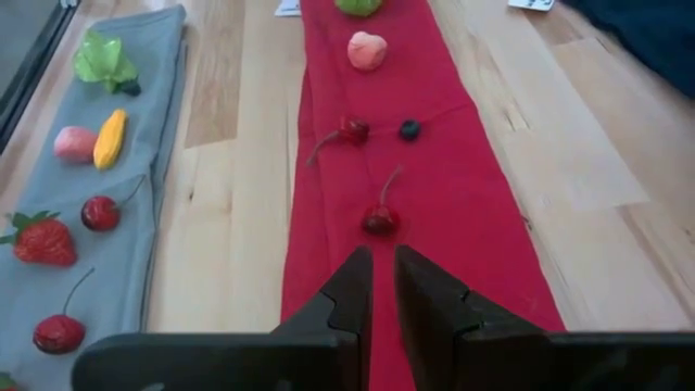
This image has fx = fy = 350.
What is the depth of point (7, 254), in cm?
24.9
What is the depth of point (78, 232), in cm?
25.3
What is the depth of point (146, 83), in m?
0.34
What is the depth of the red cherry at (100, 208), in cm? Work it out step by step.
Physical size ≈ 2.5 cm
Edges: (100, 196), (100, 230)
Size in the image = 230 − 196 = 34 px
Depth = focal length × physical size / size in the image = 350 × 2.5 / 34 = 25.7 cm
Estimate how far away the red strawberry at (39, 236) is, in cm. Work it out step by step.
Physical size ≈ 3.4 cm
Edges: (36, 262), (43, 212)
Size in the image = √((43 − 36)² + (262 − 212)²) = 50 px
Depth = focal length × physical size / size in the image = 350 × 3.4 / 50 = 23.8 cm
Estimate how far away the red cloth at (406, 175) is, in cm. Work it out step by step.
Physical size ≈ 14.4 cm
Edges: (291, 222), (488, 142)
Size in the image = √((488 − 291)² + (222 − 142)²) = 213 px
Depth = focal length × physical size / size in the image = 350 × 14.4 / 213 = 23.7 cm
